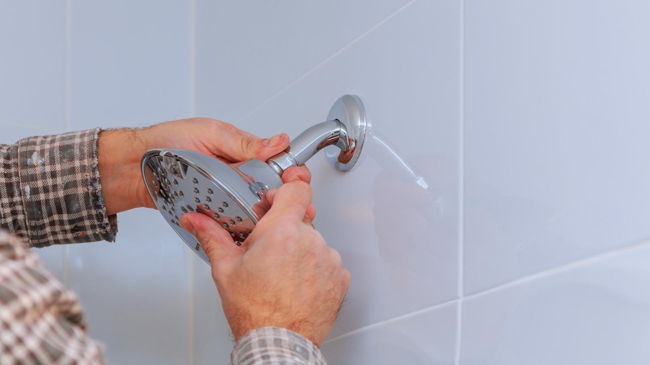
Along the viewing direction, how far away is the shirt cuff at pixel (63, 190) in centimetres? Tell me briefly.
About 87.8 cm.

Depth reading at the spot at (588, 242) in centimetres? Answer in a sentence.
It's about 63.8 cm away.

Check whether the distance from the camera to the spot at (427, 296) is below 200 cm.
yep

Calculate the distance from the spot at (427, 296) to the shirt cuff at pixel (63, 190). Give it in centimetres. Tell me briefly.
~37.1 cm

Along the viewing direction, how far away is the spot at (489, 275) in centimetres? Answer in a sentence.
It's 69.6 cm away.

Quick one: depth of the spot at (586, 131) in centimetres? Tell me briefly.
Roughly 64.6 cm from the viewpoint.

